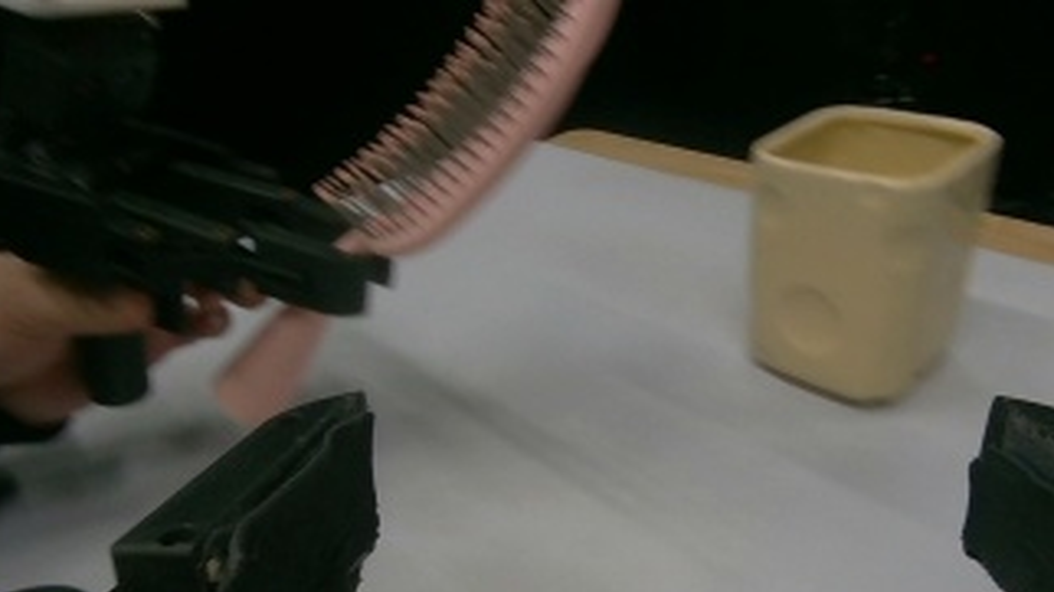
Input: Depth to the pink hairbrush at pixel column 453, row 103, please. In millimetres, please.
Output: It's roughly 237 mm from the lens.
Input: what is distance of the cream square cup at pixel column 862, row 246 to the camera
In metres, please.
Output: Looks like 0.280 m.
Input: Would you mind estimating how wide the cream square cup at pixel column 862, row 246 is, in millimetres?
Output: About 98 mm across.
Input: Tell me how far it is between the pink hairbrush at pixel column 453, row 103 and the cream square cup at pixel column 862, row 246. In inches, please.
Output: Looks like 6.4 in.
